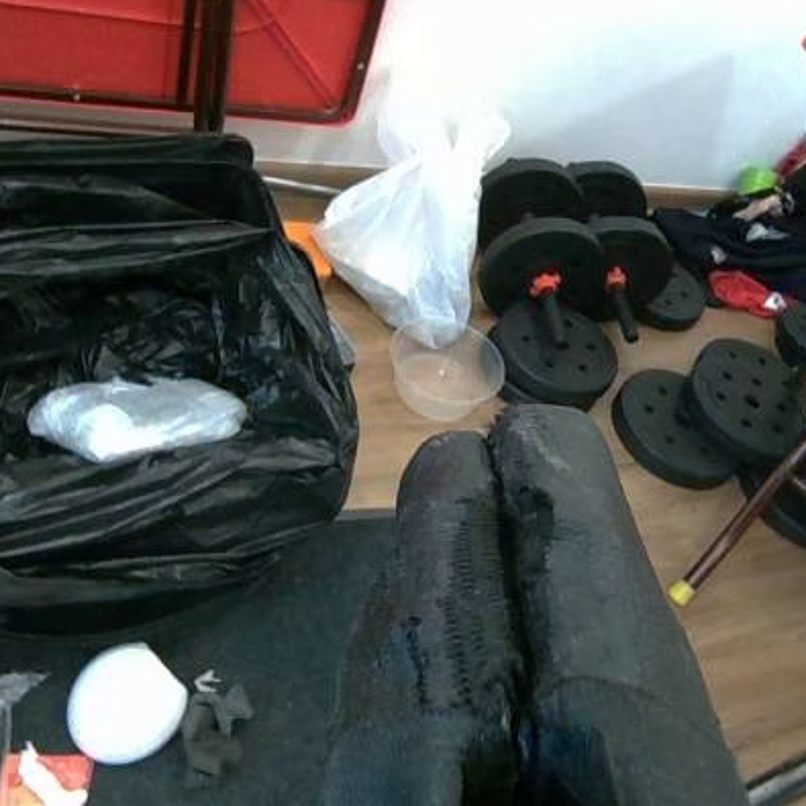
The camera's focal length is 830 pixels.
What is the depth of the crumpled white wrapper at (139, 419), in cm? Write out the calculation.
Real size: about 21.4 cm
Endpoints: (27, 425), (245, 415)
Size in pixels = sqrt((245 - 27)^2 + (425 - 415)^2) = 218 px
Depth = focal length * real size / size in pixels = 830 * 21.4 / 218 = 81.5 cm
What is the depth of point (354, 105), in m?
1.264
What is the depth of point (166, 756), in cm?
78.2
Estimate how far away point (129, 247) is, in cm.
83.7
